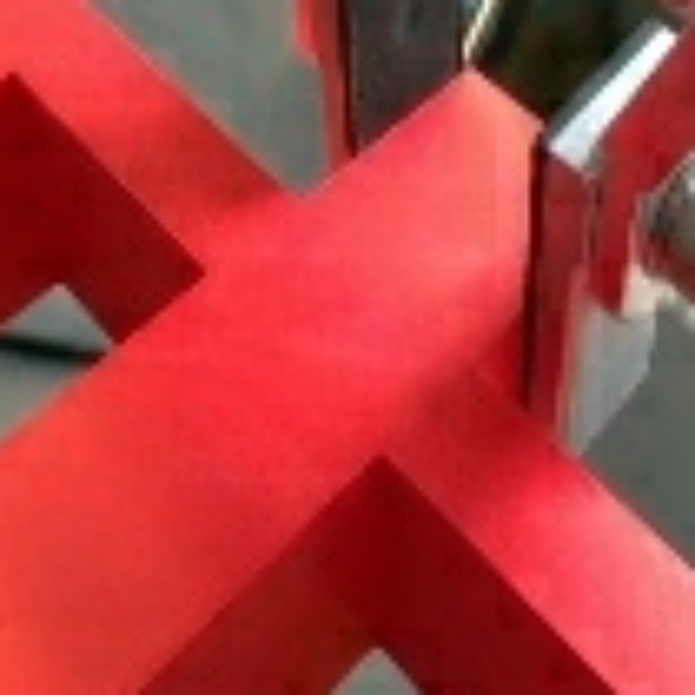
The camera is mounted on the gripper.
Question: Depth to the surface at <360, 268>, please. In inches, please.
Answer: It's 5.1 in away.

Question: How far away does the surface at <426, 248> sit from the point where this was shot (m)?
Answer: 0.131 m, roughly.

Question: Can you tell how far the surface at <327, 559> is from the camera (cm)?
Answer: I'd say 11.5 cm.

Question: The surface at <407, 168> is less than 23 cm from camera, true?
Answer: Yes.

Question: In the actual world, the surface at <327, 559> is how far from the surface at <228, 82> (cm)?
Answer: That's roughly 48.6 cm.

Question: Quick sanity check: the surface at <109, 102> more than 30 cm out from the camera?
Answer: No.

